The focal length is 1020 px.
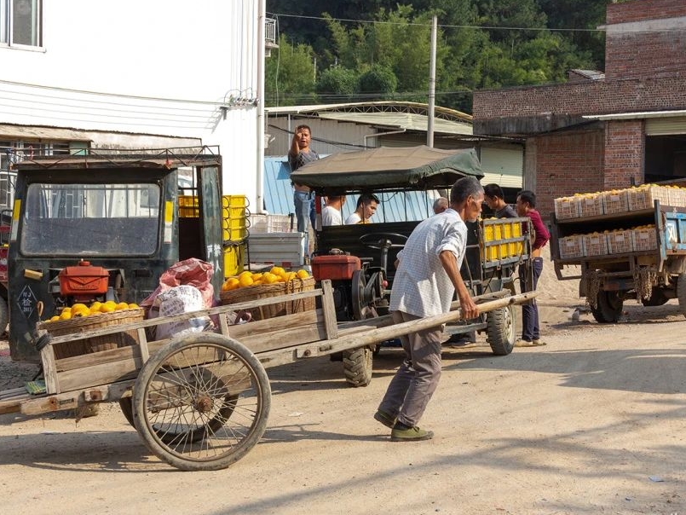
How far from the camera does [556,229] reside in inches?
661

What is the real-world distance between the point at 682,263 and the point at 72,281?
10.6 m

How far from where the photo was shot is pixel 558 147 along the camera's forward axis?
3473cm

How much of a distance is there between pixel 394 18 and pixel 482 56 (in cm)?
721

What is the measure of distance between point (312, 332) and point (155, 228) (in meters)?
2.51

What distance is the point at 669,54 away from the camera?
40.1 meters

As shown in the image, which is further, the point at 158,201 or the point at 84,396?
the point at 158,201

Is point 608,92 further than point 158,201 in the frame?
Yes

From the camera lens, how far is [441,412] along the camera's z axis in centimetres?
873

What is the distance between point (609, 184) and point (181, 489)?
89.3ft

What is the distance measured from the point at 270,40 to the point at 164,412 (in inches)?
932

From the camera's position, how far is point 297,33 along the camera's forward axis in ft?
249

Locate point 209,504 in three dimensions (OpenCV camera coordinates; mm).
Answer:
(-776, 1432, 5922)

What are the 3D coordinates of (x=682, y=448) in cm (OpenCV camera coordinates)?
(243, 137, 725)

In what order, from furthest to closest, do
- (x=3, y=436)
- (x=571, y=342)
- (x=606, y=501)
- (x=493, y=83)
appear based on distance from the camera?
(x=493, y=83), (x=571, y=342), (x=3, y=436), (x=606, y=501)

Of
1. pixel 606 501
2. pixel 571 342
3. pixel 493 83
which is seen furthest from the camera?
pixel 493 83

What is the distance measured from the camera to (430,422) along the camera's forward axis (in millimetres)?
8284

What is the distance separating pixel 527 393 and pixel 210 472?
3.79 meters

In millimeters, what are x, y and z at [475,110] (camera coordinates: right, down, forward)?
(4860, -5407, 37413)

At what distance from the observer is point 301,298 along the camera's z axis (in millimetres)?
7365

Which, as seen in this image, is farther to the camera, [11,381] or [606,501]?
[11,381]

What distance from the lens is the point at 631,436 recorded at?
25.0ft

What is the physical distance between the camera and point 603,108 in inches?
1334
